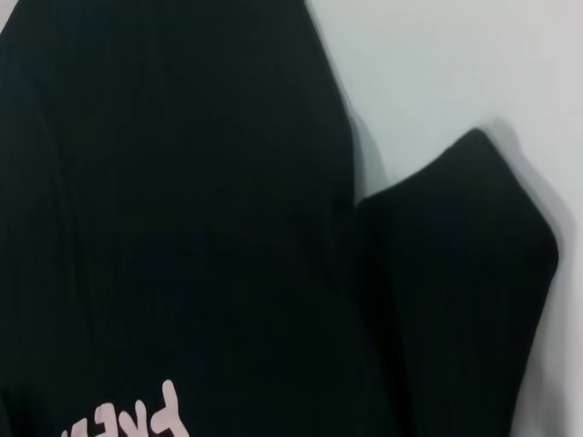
**Question:** whats closer to the camera the surface at (519, 18) or the surface at (76, 320)
**Answer:** The surface at (519, 18).

**Question:** please estimate depth for the surface at (496, 278)
Measure in cm.
**Answer:** 21.7 cm.

**Question:** What's the depth of the surface at (557, 261) in this frame (cm)?
**Answer:** 20.3 cm.

**Question:** Work out how far the surface at (120, 228) is from the camera's viewpoint. Measure in cm.
**Answer:** 41.2 cm.

**Question:** Who's farther from the camera here, the surface at (200, 180) or the surface at (111, 208)?
**Answer:** The surface at (111, 208).

**Question:** Based on this photo, what's the distance between the surface at (519, 18) and the surface at (76, 320) (cm)?
**Answer:** 38.3 cm.

